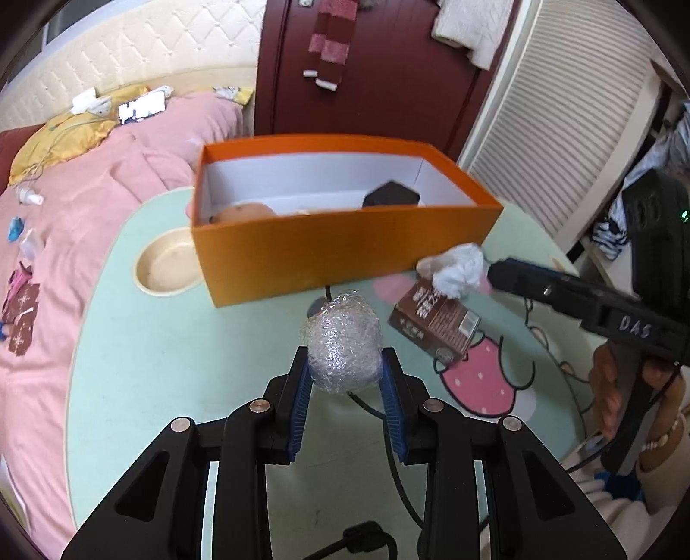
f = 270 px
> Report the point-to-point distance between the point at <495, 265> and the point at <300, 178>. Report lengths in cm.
19.6
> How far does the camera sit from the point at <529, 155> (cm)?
59.5
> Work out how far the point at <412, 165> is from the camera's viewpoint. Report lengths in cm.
27.3
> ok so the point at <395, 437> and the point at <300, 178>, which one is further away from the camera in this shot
point at <300, 178>
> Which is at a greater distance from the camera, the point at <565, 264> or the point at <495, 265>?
point at <565, 264>
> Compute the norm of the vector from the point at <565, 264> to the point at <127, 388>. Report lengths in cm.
51.1
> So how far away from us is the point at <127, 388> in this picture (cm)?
11.3
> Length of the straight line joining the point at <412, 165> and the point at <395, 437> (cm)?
28.2
